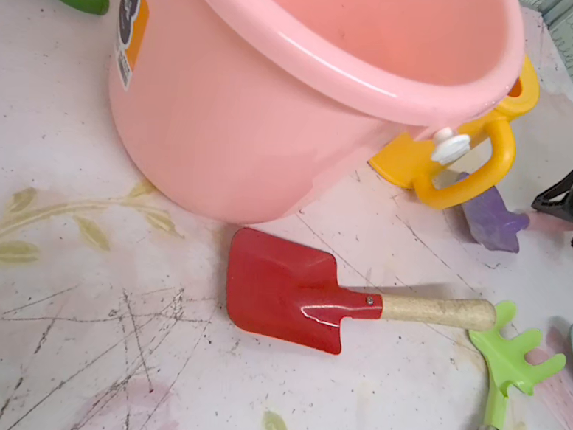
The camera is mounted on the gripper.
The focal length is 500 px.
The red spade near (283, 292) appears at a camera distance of 0.335 m.
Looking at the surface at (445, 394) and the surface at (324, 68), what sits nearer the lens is the surface at (324, 68).
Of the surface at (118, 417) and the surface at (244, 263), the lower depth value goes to the surface at (118, 417).
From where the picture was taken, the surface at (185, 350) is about 0.296 m away.
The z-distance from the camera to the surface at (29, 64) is 0.319 m.
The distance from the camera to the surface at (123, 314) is 0.286 m.
